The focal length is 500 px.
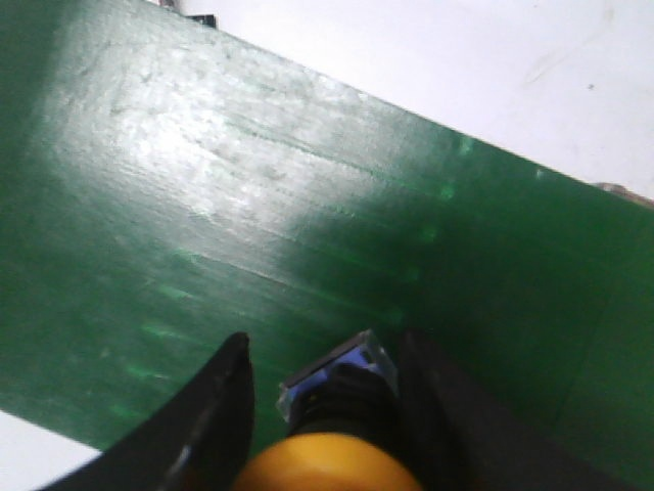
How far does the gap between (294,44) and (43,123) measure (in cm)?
11.6

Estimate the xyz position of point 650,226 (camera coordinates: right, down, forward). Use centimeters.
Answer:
(10.6, -0.2, 16.5)

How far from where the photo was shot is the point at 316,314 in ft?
0.551

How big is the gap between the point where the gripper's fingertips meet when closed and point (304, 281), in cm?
5.4

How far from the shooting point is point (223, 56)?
165mm

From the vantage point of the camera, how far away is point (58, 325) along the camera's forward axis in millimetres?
169

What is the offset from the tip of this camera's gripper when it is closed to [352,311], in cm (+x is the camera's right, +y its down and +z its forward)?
(0.7, -0.6, 5.1)

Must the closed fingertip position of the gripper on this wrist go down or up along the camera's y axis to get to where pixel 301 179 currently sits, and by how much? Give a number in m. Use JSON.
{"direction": "up", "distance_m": 0.050}

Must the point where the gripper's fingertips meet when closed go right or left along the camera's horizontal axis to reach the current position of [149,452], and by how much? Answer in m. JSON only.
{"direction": "left", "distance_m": 0.027}

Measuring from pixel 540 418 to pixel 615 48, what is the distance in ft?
0.567

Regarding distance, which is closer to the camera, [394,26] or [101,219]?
[101,219]

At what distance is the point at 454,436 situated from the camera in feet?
0.248

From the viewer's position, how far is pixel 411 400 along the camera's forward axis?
10.3 centimetres

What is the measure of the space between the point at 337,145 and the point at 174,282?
0.071m

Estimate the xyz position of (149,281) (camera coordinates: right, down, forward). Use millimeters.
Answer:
(-58, 16, 168)

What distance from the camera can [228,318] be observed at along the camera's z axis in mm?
168

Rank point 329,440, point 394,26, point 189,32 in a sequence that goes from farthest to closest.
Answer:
point 394,26 → point 189,32 → point 329,440

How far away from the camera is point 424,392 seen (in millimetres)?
92

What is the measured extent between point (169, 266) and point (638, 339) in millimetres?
157

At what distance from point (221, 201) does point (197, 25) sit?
0.188 feet

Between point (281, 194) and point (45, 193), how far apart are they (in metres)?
0.078

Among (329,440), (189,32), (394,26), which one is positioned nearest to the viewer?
(329,440)

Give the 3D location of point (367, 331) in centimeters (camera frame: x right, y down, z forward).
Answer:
(1.3, 3.0, 15.5)

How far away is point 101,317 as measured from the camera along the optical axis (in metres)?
0.169

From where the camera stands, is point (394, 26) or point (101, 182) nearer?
point (101, 182)

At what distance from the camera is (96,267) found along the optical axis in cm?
16.8
